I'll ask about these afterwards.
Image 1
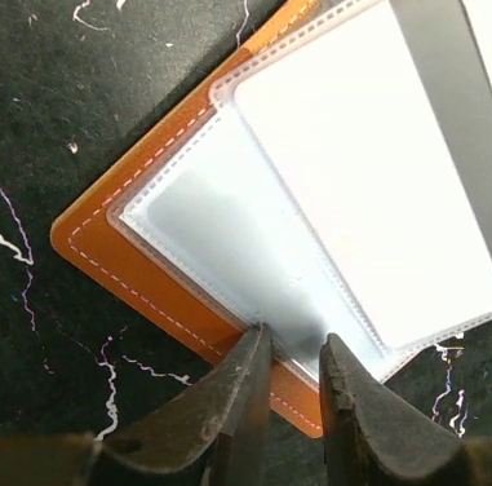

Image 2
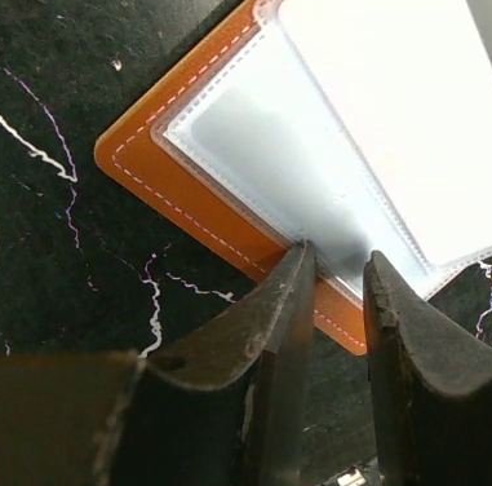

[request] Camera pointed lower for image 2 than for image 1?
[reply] Yes
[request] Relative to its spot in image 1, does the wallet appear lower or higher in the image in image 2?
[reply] Higher
